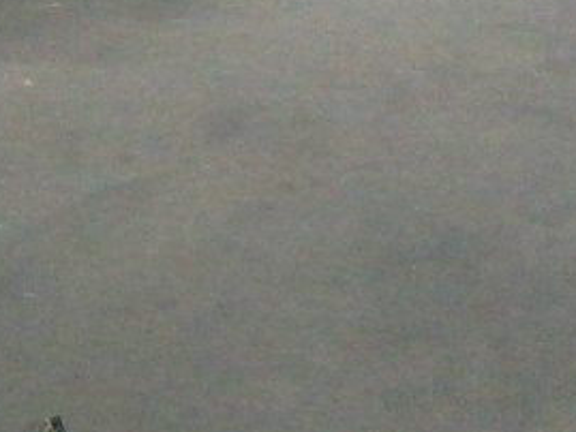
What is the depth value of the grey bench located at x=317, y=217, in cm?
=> 62.4 cm
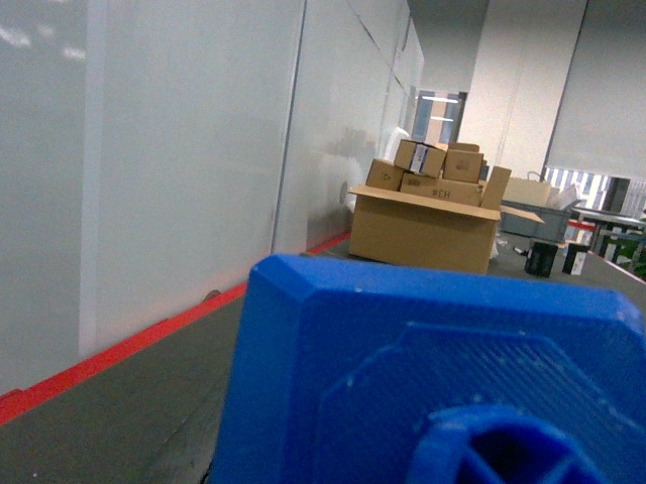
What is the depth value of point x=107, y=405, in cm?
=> 51.7 cm
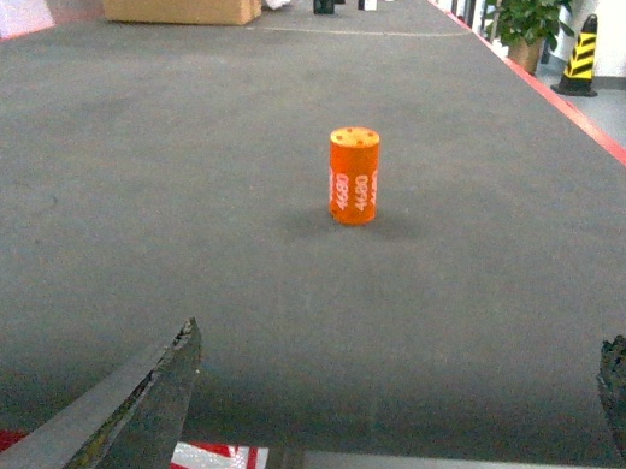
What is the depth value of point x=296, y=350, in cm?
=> 33.1 cm
